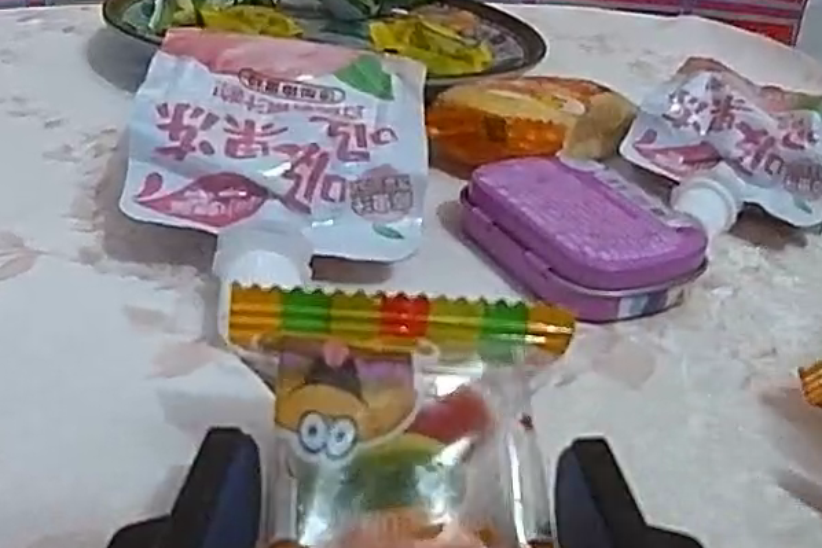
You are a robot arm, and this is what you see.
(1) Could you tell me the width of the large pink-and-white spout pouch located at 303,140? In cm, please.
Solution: 6.8 centimeters.
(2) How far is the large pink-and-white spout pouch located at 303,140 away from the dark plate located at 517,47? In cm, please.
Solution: 16.9 centimeters.
